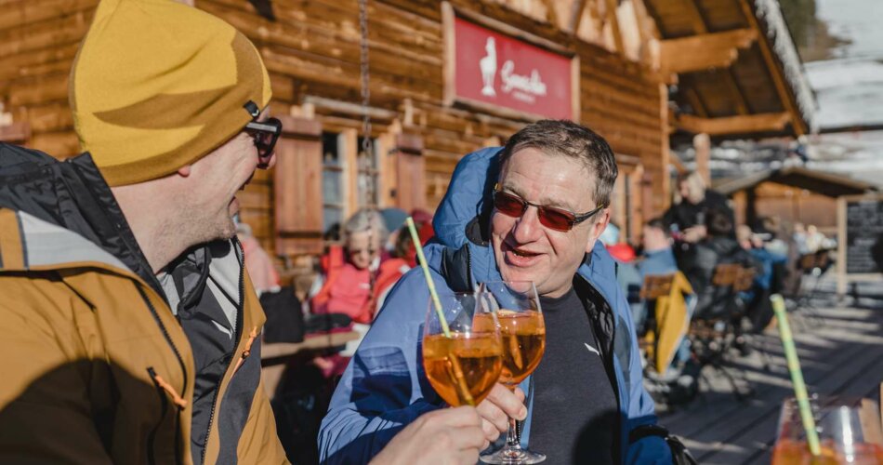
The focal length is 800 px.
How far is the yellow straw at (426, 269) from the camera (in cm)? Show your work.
Endpoints: (408, 216), (448, 336)
Physical size ≈ 23.8 cm
Apparent size = sqrt((448 - 408)^2 + (336 - 216)^2) = 126 px
Depth = focal length * physical size / apparent size = 800 * 23.8 / 126 = 151.1 cm
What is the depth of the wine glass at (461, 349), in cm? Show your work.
Endpoints: (459, 293), (459, 406)
Physical size ≈ 21.1 cm
Apparent size = 406 - 293 = 113 px
Depth = focal length * physical size / apparent size = 800 * 21.1 / 113 = 149.4 cm
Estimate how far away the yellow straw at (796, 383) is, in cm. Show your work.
Endpoints: (775, 293), (817, 456)
Physical size ≈ 23.7 cm
Apparent size = sqrt((817 - 775)^2 + (456 - 293)^2) = 168 px
Depth = focal length * physical size / apparent size = 800 * 23.7 / 168 = 112.9 cm
